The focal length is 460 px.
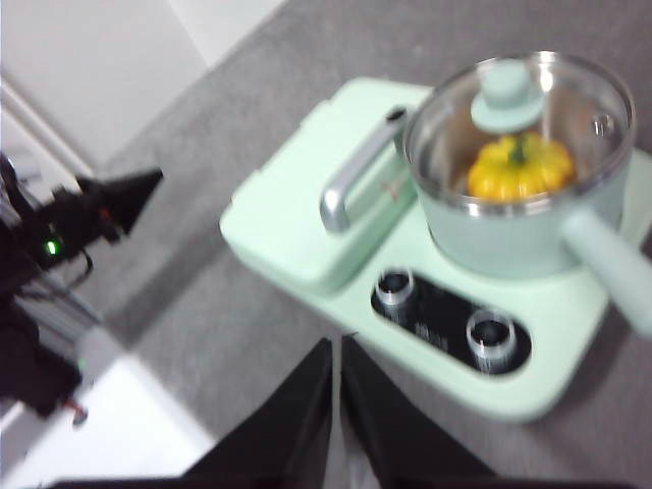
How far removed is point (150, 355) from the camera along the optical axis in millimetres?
521

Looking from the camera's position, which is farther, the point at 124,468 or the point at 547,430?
the point at 124,468

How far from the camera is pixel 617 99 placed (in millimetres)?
315

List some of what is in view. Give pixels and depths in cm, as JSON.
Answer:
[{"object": "small steamer", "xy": [510, 235], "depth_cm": 31.7}, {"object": "green light", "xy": [53, 247], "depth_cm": 43.5}]

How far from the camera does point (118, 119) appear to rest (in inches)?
55.00

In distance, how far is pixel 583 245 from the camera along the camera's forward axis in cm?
29.9

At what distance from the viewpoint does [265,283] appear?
1.725ft

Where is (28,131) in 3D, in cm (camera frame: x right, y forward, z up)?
(-82.1, 123.6, 29.8)

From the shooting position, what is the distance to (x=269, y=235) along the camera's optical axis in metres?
0.441

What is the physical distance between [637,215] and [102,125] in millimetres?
1408

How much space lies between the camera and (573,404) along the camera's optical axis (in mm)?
345

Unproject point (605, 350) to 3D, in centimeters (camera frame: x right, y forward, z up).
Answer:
(21.1, 35.9, -8.4)

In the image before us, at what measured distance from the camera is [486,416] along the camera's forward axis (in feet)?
1.184

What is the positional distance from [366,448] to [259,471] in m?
0.025

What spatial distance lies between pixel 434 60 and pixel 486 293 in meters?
0.443

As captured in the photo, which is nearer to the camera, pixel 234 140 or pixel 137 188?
pixel 137 188

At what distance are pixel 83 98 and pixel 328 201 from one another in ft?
3.989

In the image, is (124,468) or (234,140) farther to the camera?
(234,140)
